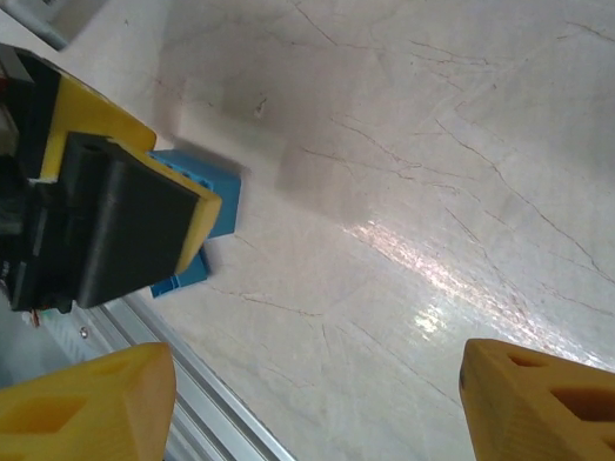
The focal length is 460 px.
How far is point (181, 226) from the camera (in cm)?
17.8
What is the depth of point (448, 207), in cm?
17.6
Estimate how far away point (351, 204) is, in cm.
20.5
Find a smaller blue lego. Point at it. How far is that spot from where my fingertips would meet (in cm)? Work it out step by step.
Where the fingertips would meet: at (315, 367), depth ~ 9.3 cm
Smaller blue lego: at (198, 273), depth ~ 26.8 cm
Ahead = object depth - fingertip depth = 26.8 - 9.3 = 17.5 cm
Right of the fingertips ~ -6.5 cm
Down from the fingertips ~ 1.1 cm
Straight-line distance = sqrt(ahead**2 + right**2 + down**2) = sqrt(17.5**2 + (-6.5)**2 + 1.1**2) = 18.7 cm
